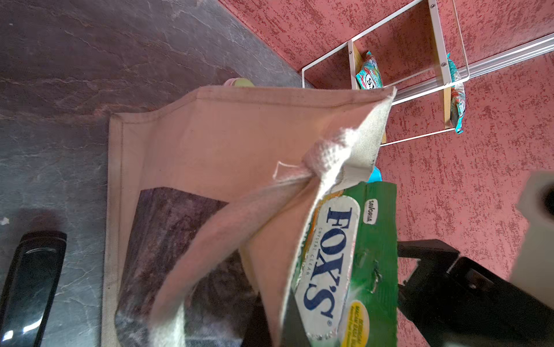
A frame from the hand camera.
**which one is more distant the surface at x=244, y=45 or the surface at x=308, y=45**
surface at x=308, y=45

**Next: the surface at x=483, y=98 or the surface at x=118, y=215, which is closer to the camera?**
surface at x=118, y=215

**Estimate the distance between the camera and the surface at x=406, y=151. Measure in inches. Leave out the unit.**
30.3

**What's the camera depth reading for the surface at x=126, y=121? Measure in inches. Leave out the unit.**
9.7

